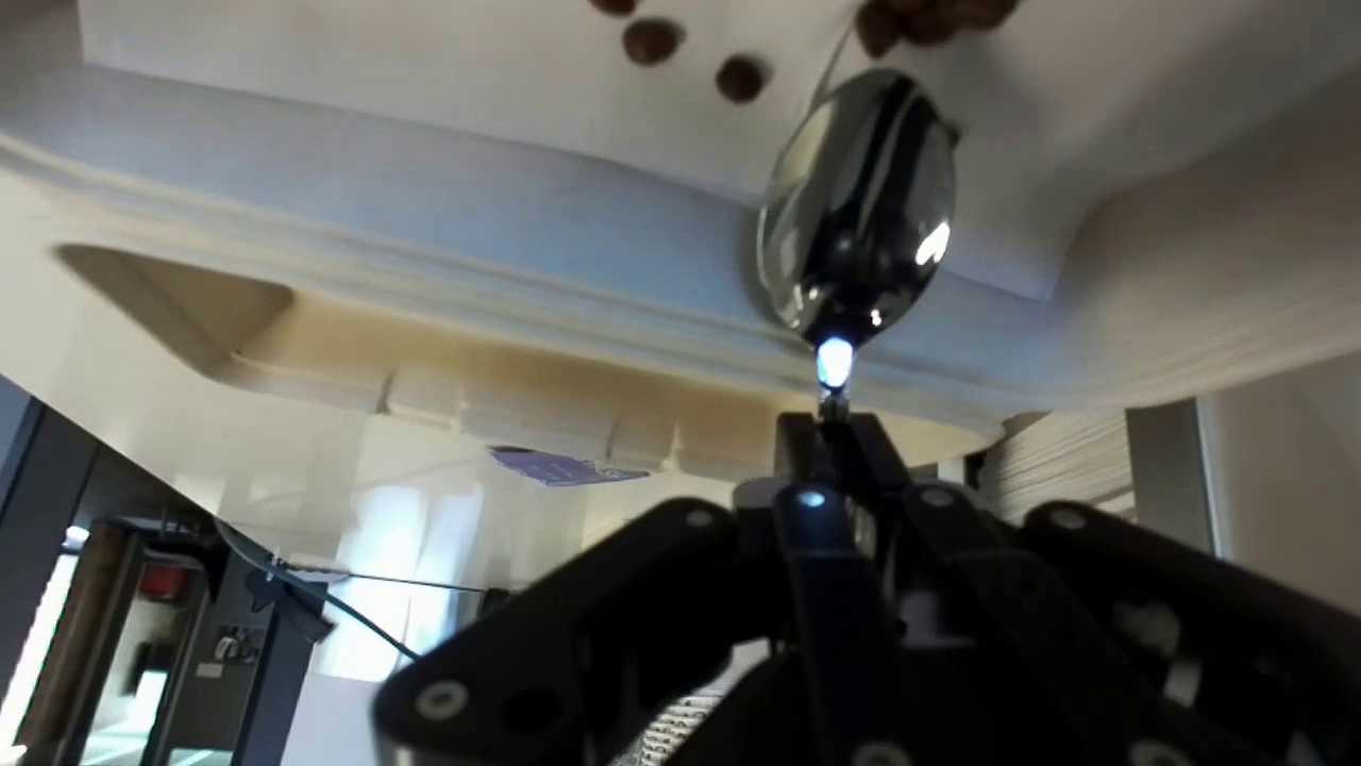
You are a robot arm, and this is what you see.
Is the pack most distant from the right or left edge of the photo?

right

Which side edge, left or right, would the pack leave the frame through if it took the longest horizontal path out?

right

